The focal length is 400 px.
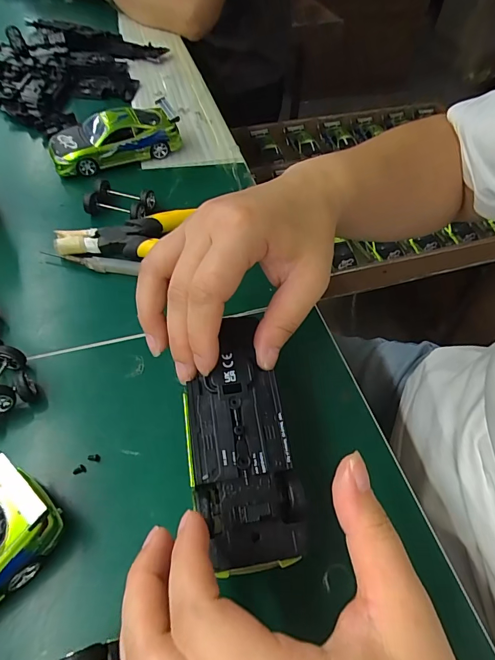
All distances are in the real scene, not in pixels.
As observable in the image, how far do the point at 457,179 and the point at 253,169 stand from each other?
0.508 metres

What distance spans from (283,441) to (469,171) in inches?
10.00

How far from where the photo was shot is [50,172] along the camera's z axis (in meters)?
0.408

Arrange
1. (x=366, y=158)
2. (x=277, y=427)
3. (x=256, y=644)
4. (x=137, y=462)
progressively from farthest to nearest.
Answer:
(x=366, y=158) > (x=137, y=462) > (x=277, y=427) > (x=256, y=644)

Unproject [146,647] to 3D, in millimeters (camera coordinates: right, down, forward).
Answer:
(-33, 105, 131)

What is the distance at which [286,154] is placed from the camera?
0.815 meters

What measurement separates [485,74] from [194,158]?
2.454 meters

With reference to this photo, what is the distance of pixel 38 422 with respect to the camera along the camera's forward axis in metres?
0.254

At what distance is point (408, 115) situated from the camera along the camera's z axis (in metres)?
0.935

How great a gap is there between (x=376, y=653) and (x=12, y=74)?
649 millimetres

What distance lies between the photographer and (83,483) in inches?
9.10

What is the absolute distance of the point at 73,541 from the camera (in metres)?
0.213

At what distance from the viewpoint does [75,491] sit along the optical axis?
0.748 feet

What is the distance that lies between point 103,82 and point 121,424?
453 millimetres

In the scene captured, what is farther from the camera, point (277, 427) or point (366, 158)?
point (366, 158)

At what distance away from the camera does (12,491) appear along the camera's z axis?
192 millimetres

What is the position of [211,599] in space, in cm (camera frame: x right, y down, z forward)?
(-1.1, 8.7, 12.9)

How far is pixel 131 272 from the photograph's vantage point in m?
0.325

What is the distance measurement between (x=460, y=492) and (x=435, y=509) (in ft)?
0.072

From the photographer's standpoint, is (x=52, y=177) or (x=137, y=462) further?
(x=52, y=177)

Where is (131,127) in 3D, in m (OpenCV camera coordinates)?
(-0.112, -0.195, 0.383)

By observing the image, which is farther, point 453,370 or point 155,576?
point 453,370

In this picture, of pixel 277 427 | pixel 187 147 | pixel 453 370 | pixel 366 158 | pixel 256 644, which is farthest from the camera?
pixel 187 147
